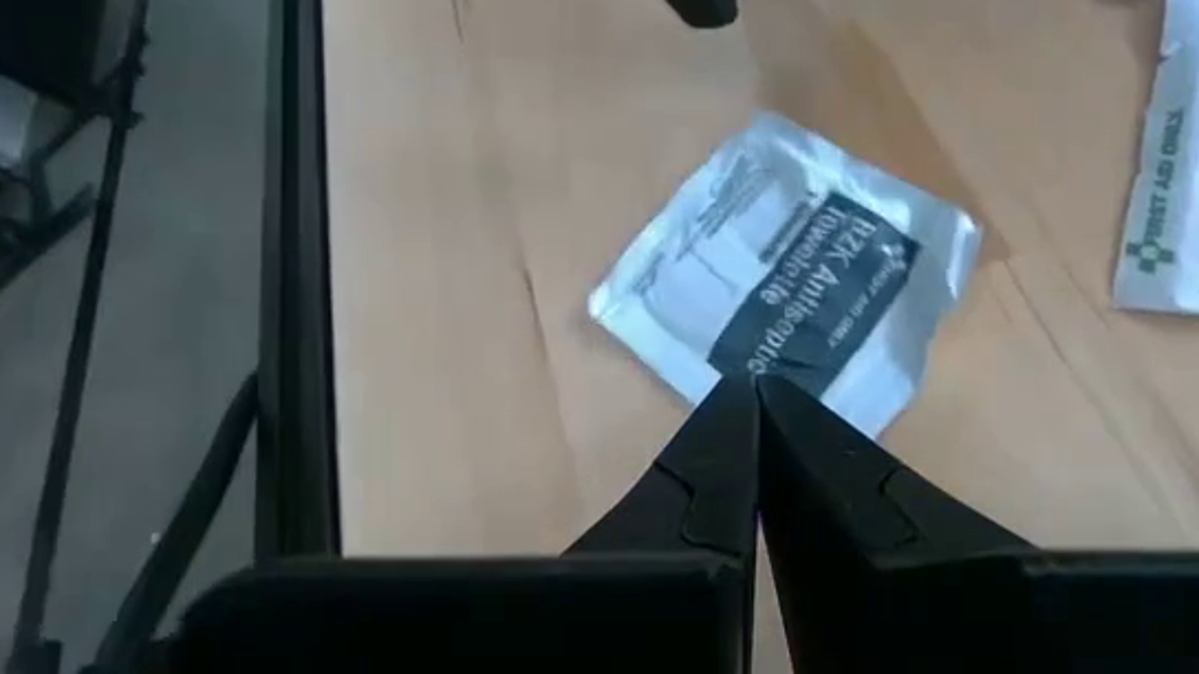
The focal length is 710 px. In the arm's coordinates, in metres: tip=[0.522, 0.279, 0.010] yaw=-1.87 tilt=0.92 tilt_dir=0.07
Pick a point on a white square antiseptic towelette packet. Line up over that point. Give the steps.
White square antiseptic towelette packet: at (796, 274)
Spot straight below the gripper: (775, 408)
Gap right in the image ≈ 0.006 m
Gap up in the image ≈ 0.021 m
Image right, in the arm's axes = (cos(yaw), sin(yaw)) = (cos(-1.87), sin(-1.87)) = (-0.295, -0.956)
Image up, in the arm's axes = (-sin(yaw), cos(yaw)) = (0.956, -0.295)
Move = gap right × image right + gap up × image up = 0.006 × (-0.295, -0.956) + 0.021 × (0.956, -0.295) = (0.018, -0.012) m
Goal = tip + move = (0.522, 0.279) + (0.018, -0.012) = (0.540, 0.267) m
Distance to move = √(0.018² + (-0.012)²) = 0.022 m
Lined up already (within 0.02 m)? 0.022 ≥ 0.02, so no
